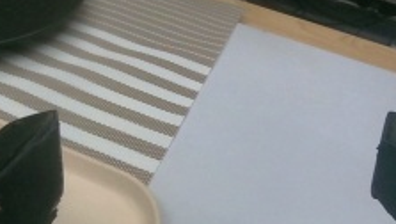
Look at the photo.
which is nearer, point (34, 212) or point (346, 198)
point (34, 212)
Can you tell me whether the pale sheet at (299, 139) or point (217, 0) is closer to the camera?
pale sheet at (299, 139)
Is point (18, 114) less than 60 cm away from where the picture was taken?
Yes.
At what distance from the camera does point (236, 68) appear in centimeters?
33.4
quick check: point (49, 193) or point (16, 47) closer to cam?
point (49, 193)
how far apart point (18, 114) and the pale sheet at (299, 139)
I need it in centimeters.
19.4
